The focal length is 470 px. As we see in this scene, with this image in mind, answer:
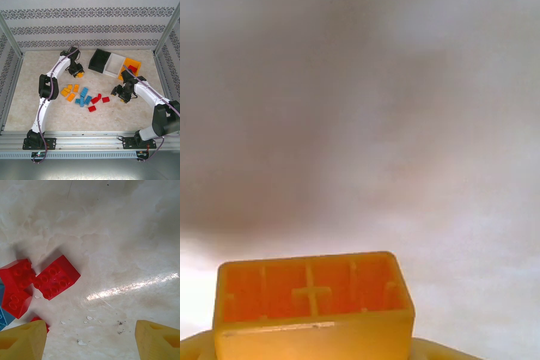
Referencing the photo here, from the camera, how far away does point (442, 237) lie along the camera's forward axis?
13.6 cm

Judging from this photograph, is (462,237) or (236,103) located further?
(462,237)

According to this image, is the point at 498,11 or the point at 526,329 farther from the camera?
the point at 526,329

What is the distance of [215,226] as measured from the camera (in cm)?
10.4

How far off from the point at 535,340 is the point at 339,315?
13.4 cm

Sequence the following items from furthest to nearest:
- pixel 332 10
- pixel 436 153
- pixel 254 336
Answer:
pixel 436 153 → pixel 332 10 → pixel 254 336

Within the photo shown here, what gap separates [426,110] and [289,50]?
0.04m

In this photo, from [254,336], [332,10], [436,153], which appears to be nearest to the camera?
[254,336]

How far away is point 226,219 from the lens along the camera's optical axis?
0.343ft

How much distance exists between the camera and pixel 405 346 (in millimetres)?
80

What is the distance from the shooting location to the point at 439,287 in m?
0.15

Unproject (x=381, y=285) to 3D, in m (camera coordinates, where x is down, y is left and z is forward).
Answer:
(0.019, -0.004, 0.084)

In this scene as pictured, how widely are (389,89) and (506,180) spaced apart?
0.05 metres

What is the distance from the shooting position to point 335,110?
0.340 feet

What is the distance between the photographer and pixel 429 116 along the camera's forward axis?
11.5 cm

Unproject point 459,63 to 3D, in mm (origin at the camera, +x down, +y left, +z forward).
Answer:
(-27, -23, 112)

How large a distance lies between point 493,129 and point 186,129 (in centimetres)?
7.6

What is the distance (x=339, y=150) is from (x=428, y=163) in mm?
25

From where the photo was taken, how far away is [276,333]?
7.2 centimetres

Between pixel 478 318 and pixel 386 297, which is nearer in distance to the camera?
pixel 386 297

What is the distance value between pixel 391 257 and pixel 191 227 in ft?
0.15

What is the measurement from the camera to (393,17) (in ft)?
0.33

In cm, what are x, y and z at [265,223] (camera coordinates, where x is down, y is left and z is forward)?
(1.0, 2.2, 10.9)
